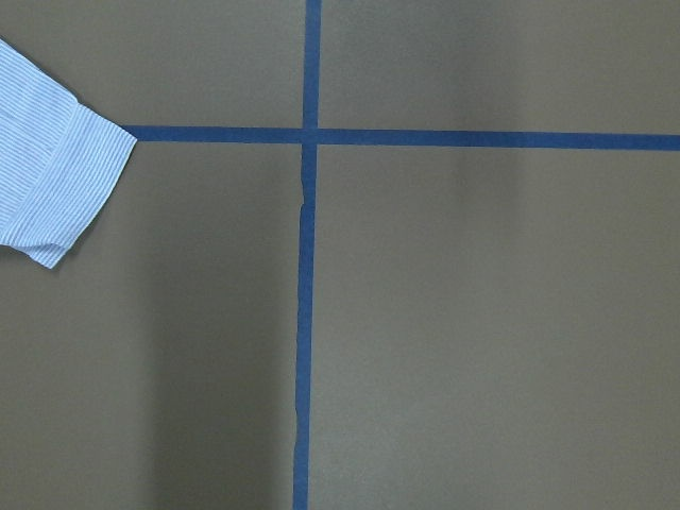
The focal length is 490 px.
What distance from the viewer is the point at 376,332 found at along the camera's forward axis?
322 millimetres

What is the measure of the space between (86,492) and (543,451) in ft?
1.008

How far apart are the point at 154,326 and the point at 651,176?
337 millimetres

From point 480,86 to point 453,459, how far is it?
0.798 ft

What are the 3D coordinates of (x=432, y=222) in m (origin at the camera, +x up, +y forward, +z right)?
(0.020, 0.318, 0.059)

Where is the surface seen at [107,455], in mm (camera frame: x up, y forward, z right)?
(-136, 331, -157)

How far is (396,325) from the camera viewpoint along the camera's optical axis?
1.055ft

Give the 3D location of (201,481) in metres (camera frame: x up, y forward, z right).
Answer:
(-0.153, 0.329, -0.094)

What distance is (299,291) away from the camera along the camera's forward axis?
32.3cm

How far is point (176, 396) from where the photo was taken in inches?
12.90

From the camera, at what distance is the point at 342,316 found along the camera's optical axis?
322 millimetres

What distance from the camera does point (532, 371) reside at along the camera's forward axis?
0.320 metres

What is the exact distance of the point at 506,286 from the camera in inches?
12.54

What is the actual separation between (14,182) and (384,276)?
0.251 m

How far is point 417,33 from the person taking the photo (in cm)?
31.3

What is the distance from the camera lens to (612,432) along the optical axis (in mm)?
320

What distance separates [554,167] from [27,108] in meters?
0.346

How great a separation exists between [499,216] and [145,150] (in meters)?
0.235
